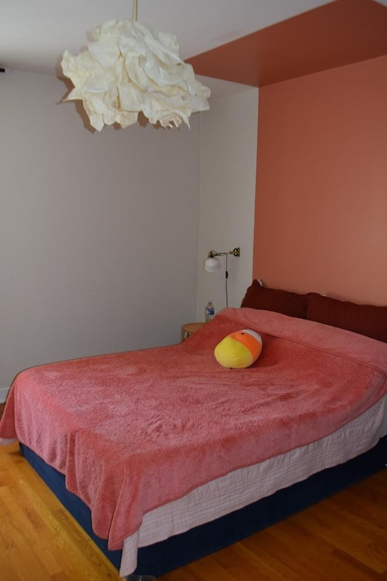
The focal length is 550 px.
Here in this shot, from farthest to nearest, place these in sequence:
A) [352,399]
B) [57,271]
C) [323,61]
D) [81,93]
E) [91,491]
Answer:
[57,271] > [323,61] > [352,399] > [91,491] > [81,93]

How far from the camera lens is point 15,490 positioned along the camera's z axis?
294 centimetres

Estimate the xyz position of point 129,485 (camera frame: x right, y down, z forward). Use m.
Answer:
(-0.25, 0.75, 2.11)

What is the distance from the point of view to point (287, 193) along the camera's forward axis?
4102mm

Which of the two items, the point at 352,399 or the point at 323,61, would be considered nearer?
the point at 352,399

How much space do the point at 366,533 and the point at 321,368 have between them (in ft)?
2.98

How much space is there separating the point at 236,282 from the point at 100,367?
1.68 m

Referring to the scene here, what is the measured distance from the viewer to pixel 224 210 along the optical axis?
4.71 m

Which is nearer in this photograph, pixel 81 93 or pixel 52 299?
pixel 81 93

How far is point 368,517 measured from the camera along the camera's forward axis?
275cm

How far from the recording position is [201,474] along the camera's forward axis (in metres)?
2.25

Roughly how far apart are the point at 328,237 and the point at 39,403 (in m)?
2.21

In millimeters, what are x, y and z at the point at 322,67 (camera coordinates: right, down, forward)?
(857, -1480, 3639)

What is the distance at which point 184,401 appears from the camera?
282cm

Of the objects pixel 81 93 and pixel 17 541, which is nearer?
pixel 81 93

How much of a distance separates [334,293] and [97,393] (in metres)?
1.81

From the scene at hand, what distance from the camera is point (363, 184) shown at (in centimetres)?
357

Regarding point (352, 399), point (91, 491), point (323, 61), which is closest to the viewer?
point (91, 491)

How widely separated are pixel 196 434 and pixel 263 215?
2321 millimetres

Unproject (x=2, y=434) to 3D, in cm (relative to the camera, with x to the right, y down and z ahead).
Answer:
(-112, 84, 321)

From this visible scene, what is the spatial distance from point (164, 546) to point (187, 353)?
1.61 metres

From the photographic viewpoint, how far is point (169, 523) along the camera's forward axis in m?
2.21

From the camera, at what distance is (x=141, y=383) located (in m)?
3.09
